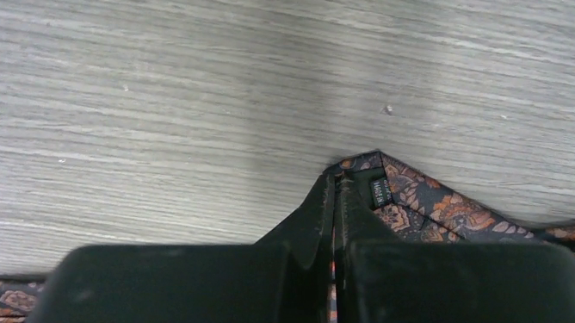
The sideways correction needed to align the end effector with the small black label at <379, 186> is 1.8 cm to the right.
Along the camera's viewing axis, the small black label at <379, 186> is 14.9 cm out.
